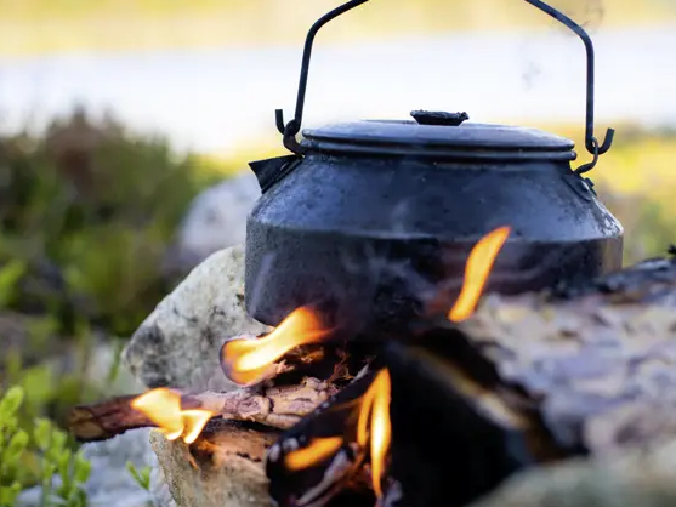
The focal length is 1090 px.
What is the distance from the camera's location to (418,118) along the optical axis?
95.6 inches

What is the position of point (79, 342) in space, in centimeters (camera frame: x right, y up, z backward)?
(-147, -51, -617)

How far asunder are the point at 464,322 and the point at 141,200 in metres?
6.16

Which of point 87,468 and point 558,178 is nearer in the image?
point 558,178

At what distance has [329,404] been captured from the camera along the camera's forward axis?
7.08 feet

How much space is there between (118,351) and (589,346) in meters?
3.03

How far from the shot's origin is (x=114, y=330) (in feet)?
20.9

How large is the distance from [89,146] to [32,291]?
73.5 inches

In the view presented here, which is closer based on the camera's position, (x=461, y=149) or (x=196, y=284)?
(x=461, y=149)

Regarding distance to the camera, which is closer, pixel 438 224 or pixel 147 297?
pixel 438 224

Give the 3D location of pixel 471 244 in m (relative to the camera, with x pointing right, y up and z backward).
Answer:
(0.26, 0.02, -2.16)

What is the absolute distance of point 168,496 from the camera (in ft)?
10.3

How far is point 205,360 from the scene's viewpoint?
3235 millimetres

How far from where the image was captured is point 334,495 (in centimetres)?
222

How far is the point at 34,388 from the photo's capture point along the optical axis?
14.3 ft

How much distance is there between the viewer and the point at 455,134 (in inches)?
89.9

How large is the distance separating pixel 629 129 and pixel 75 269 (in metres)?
6.70

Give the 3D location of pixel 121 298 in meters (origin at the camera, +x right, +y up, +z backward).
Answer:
(-1.27, -0.27, -6.37)

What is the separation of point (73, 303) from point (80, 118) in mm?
2479

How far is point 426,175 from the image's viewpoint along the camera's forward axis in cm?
224

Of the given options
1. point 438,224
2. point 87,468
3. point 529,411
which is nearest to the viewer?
point 529,411

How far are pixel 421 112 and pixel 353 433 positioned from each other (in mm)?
736

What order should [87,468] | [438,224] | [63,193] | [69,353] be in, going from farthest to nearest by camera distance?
[63,193], [69,353], [87,468], [438,224]
